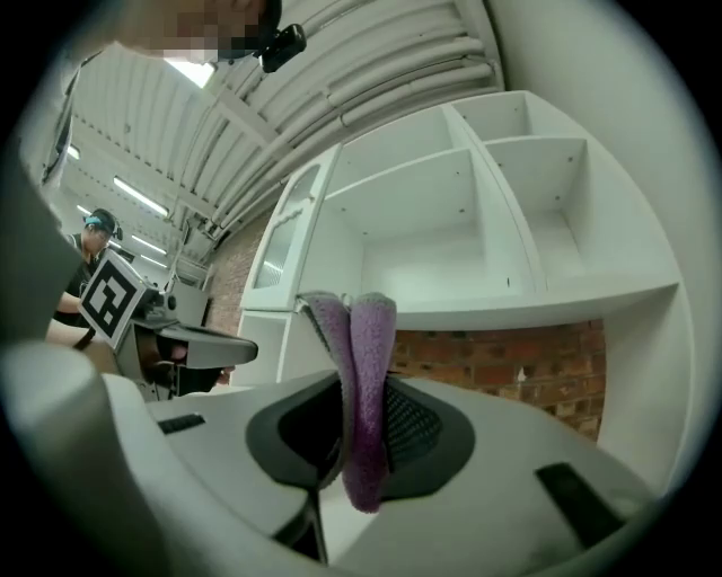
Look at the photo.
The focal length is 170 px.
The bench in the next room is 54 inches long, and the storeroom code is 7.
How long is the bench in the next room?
54 inches
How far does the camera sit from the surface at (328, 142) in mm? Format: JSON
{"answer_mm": 1079}
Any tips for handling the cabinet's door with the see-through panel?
Swing it gently and avoid knocking the panel
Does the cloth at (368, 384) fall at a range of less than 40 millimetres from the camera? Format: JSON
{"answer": false}
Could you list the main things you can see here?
Purple cloth, white cabinet, brick wall, people, black-and-white marker, ceiling lights
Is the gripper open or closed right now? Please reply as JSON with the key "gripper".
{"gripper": "closed"}
